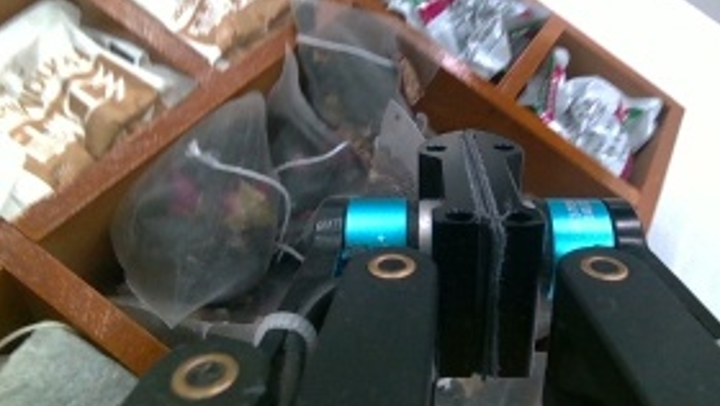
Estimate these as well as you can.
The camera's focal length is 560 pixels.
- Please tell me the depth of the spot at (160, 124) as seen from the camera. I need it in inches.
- 5.8 inches
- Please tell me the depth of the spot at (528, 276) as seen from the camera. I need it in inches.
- 3.4 inches
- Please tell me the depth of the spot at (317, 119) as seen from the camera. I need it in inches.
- 6.5 inches
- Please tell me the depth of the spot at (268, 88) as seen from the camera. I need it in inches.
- 6.6 inches
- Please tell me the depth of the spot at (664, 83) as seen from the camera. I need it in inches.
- 12.3 inches
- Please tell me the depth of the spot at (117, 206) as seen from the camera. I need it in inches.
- 5.5 inches
